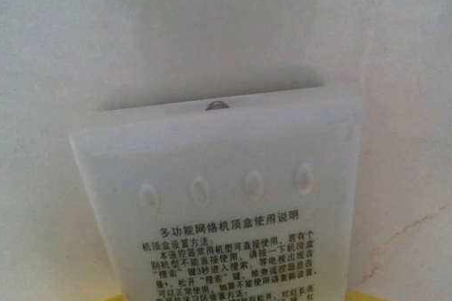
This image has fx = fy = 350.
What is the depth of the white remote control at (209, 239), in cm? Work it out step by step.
Physical size: about 4.6 cm
Endpoints: (103, 239), (349, 239)
Size in the image = 349 - 103 = 246 px
Depth = focal length * physical size / size in the image = 350 * 4.6 / 246 = 6.5 cm
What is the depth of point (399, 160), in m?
0.08
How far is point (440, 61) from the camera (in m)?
0.07
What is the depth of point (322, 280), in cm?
7.0
